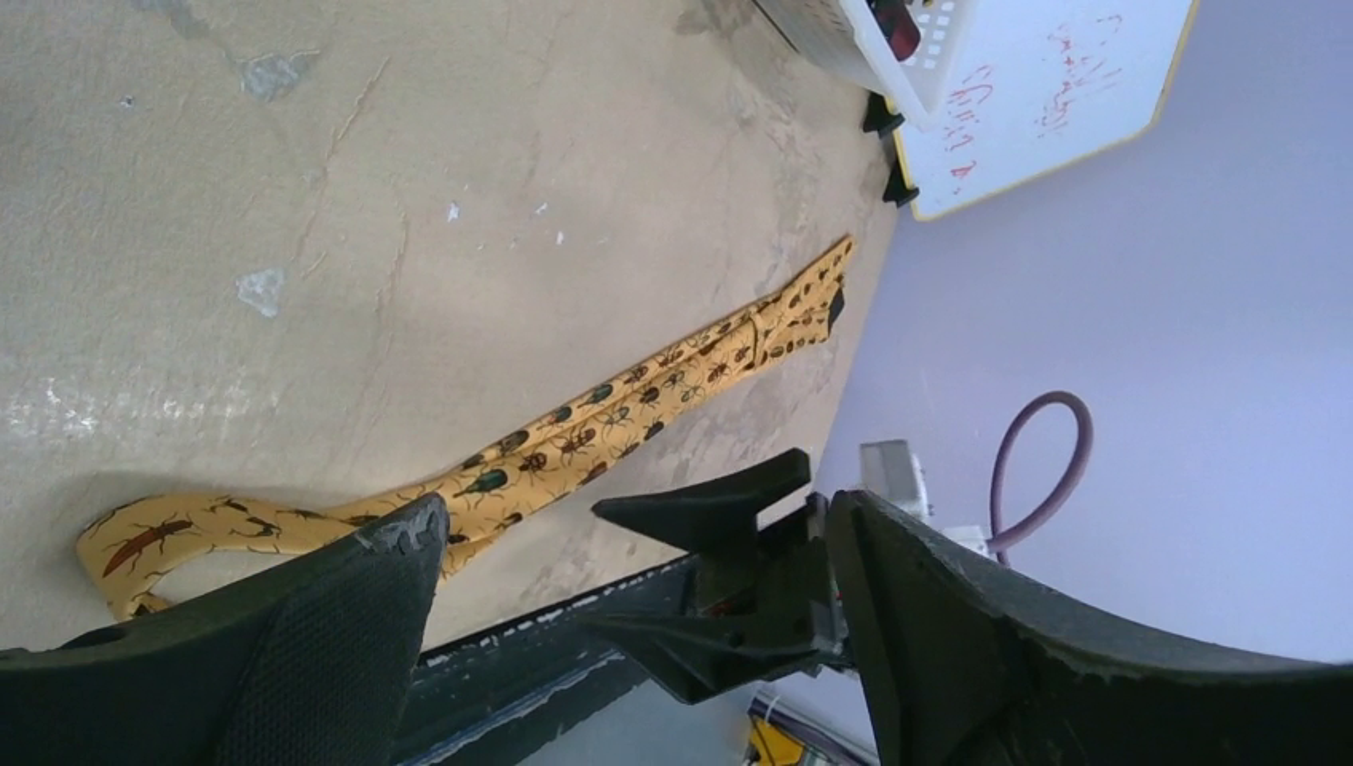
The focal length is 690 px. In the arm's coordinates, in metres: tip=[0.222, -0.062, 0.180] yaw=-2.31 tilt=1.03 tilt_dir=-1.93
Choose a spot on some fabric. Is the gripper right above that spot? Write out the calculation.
Fabric: pixel (565, 447)
Where the gripper would land: (230, 325)
Gap right in the image: about 0.150 m
Gap up in the image: about -0.132 m
Image right, in the arm's axes = (cos(yaw), sin(yaw)) = (cos(-2.31), sin(-2.31)) = (-0.674, -0.739)
Image up, in the arm's axes = (-sin(yaw), cos(yaw)) = (0.739, -0.674)
Move = gap right * image right + gap up * image up = 0.150 * (-0.674, -0.739) + (-0.132) * (0.739, -0.674) = (-0.199, -0.022) m
Target = tip + move = (0.222, -0.062) + (-0.199, -0.022) = (0.023, -0.084) m
Length of the move = sqrt((-0.199)^2 + (-0.022)^2) = 0.200 m
Lined up (within 0.02 m)? 0.200 >= 0.02, so no
